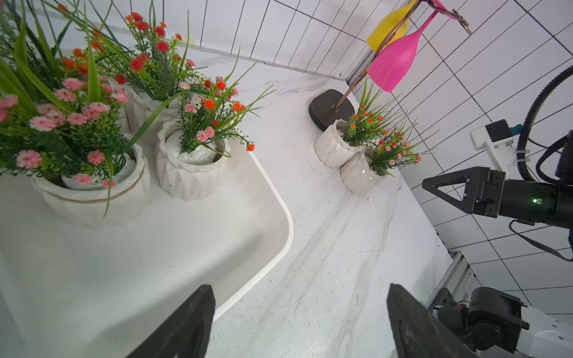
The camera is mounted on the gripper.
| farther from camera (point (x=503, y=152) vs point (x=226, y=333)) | Point (x=503, y=152) |
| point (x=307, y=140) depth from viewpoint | 0.518 m |
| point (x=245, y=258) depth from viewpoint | 0.309 m |
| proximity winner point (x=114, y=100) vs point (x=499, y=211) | Point (x=114, y=100) |
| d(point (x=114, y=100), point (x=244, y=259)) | 0.238 m |
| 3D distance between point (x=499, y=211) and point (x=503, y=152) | 0.087 m |
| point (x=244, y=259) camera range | 0.308 m |
